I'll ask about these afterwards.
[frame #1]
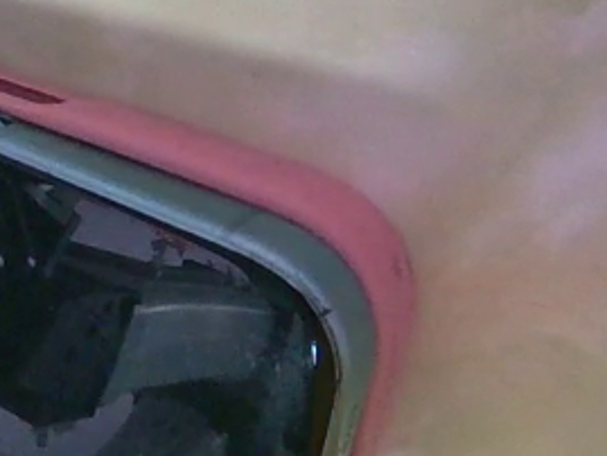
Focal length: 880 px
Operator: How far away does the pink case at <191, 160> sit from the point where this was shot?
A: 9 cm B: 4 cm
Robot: A
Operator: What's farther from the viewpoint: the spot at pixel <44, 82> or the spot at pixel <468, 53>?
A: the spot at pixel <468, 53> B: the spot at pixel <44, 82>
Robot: B
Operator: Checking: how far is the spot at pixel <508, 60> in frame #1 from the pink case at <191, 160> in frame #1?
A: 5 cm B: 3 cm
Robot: B
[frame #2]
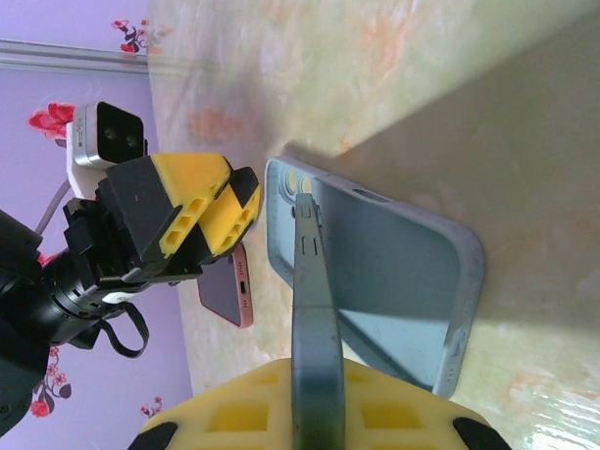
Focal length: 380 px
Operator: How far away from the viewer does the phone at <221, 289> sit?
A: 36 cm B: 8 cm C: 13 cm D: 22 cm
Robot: A
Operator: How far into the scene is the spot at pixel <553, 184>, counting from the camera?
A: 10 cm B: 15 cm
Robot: A
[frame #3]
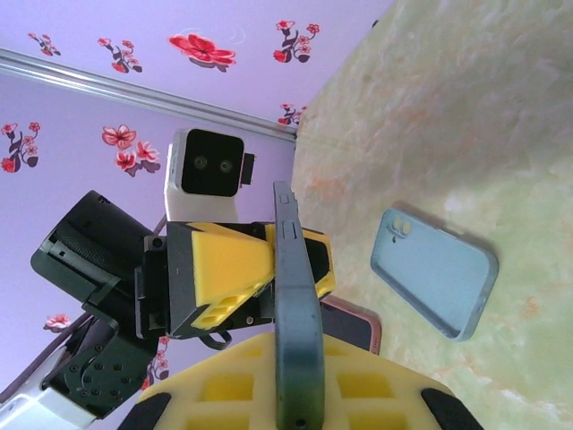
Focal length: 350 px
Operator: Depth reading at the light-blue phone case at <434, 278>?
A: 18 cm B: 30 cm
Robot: B
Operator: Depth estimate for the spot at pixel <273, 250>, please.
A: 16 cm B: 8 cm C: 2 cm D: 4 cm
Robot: A
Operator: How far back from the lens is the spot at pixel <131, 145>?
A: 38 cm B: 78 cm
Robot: B
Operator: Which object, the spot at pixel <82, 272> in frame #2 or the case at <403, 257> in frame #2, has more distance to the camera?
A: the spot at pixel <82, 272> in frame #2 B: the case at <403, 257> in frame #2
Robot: A
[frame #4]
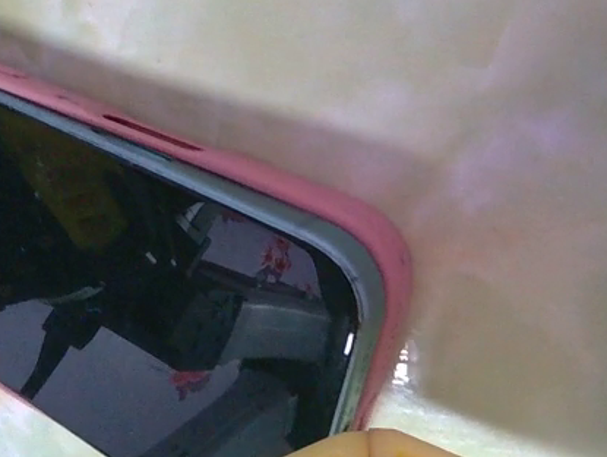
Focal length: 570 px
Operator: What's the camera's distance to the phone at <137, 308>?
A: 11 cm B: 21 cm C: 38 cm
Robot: A
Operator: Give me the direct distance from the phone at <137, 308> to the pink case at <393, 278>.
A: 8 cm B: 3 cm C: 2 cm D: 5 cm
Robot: D
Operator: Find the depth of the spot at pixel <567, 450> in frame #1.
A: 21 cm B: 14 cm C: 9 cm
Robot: C
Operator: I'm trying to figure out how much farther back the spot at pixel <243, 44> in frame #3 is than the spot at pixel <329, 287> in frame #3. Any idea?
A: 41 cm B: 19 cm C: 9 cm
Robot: A
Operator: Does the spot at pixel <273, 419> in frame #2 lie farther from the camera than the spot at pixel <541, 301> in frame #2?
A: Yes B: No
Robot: B
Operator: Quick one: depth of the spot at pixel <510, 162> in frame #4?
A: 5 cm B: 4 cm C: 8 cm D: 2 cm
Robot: C
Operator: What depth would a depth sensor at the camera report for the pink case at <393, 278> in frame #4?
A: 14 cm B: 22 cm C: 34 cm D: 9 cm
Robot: D
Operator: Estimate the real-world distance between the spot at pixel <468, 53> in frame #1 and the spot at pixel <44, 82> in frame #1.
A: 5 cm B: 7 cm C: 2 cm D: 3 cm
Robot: A
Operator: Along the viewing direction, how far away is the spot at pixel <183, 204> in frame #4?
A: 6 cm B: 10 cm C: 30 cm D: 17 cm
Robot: B
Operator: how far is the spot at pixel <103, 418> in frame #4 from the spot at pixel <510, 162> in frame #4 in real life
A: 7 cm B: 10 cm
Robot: B
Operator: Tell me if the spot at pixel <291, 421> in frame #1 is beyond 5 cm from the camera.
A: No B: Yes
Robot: B
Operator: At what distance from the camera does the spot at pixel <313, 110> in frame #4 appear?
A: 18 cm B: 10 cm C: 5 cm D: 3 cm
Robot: B
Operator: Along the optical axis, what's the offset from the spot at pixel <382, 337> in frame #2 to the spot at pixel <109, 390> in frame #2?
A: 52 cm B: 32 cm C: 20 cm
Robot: A
